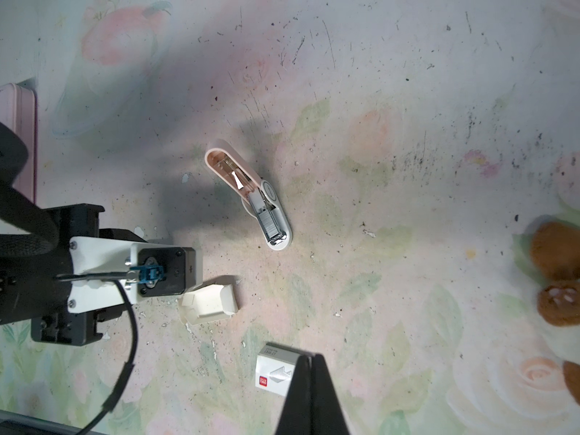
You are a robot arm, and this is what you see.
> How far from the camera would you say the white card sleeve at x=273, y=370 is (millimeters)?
233 millimetres
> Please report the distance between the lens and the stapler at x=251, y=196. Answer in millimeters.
251 millimetres
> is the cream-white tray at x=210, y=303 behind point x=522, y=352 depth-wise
yep
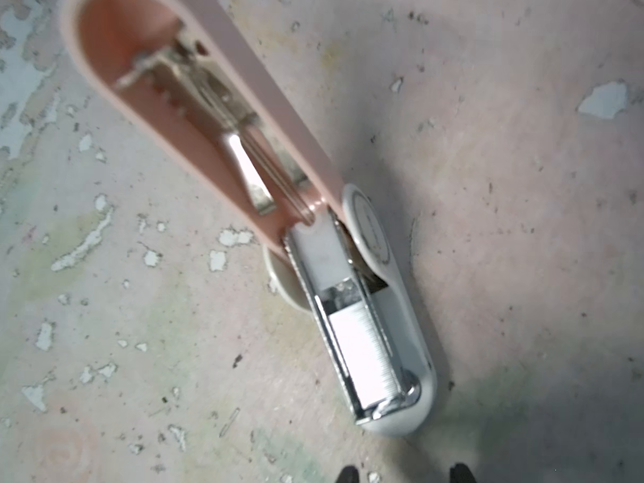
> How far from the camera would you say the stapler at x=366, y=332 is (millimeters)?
94 millimetres
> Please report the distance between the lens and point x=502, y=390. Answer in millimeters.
90 millimetres
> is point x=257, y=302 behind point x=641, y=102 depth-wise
yep
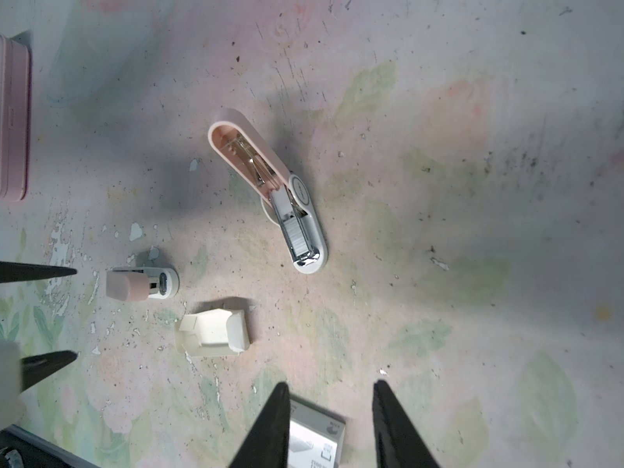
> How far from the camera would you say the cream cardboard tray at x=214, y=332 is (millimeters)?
240 millimetres
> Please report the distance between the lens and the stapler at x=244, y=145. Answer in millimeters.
167 millimetres
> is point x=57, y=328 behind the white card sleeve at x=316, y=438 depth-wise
yep
